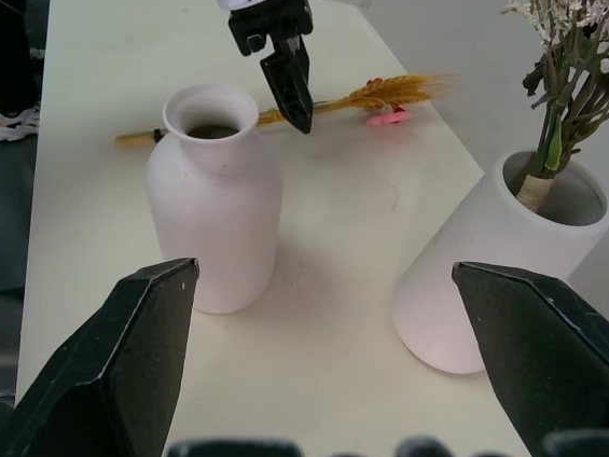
Looking at this photo, what's the depth of the spot at x=50, y=113, in centimeters?
Approx. 38.8 cm.

Can you tell me which is farther away, the spot at x=480, y=235 or the spot at x=459, y=266?
The spot at x=480, y=235.

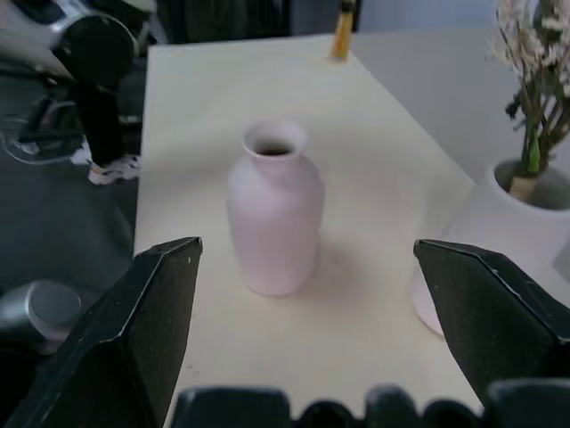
Looking at this photo, what's the depth of the spot at x=141, y=289, in centimeters?
Approx. 6.6 cm.

Can you tell me which is farther away, the spot at x=158, y=374 or the spot at x=85, y=68?
The spot at x=85, y=68.

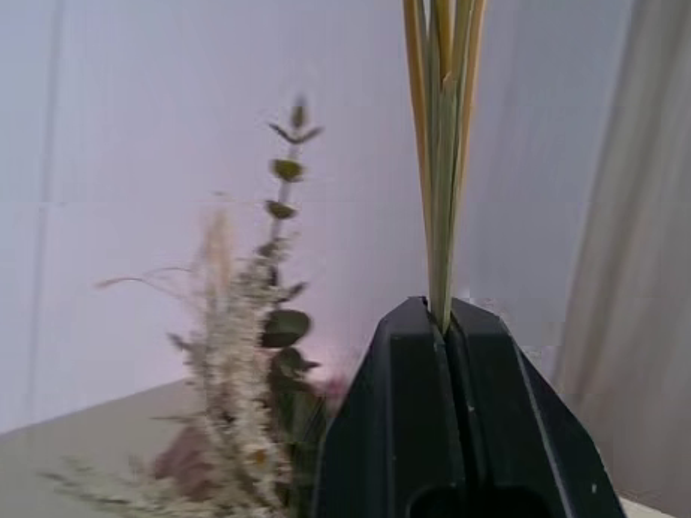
Looking at this photo, what's the depth of the spot at x=628, y=142, in centimeters?
Approx. 127.4 cm.

Can you tell me which is farther away, the spot at x=47, y=201 or the spot at x=364, y=391?
The spot at x=47, y=201.

